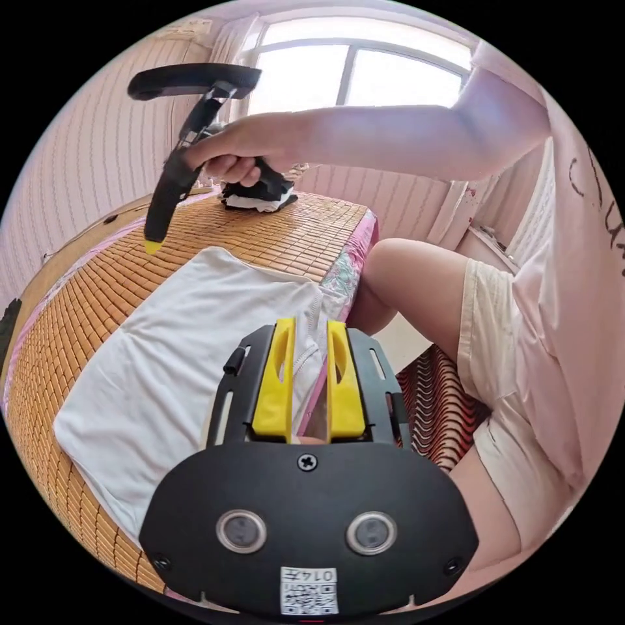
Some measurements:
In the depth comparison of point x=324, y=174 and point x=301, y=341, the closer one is point x=301, y=341.
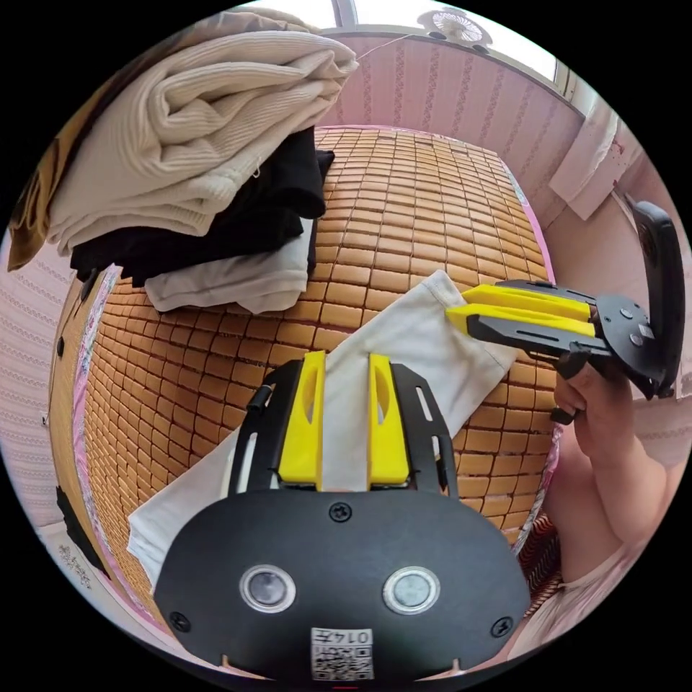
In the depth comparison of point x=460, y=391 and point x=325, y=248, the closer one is point x=460, y=391.
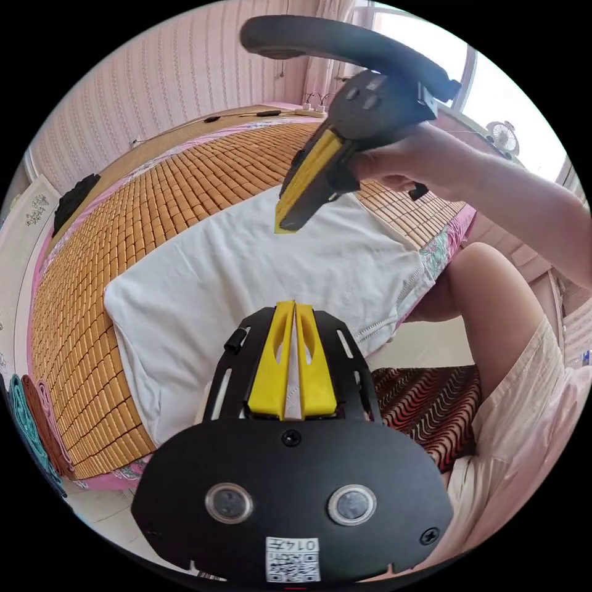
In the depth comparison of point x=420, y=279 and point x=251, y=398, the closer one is point x=251, y=398.
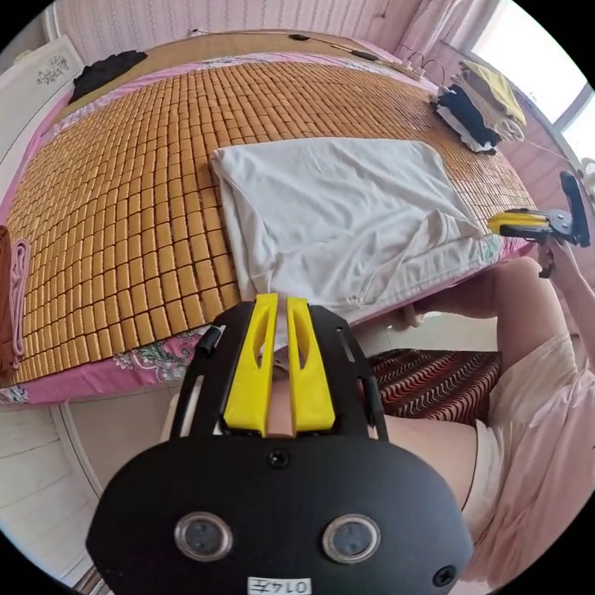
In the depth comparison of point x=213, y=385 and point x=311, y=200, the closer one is point x=213, y=385.
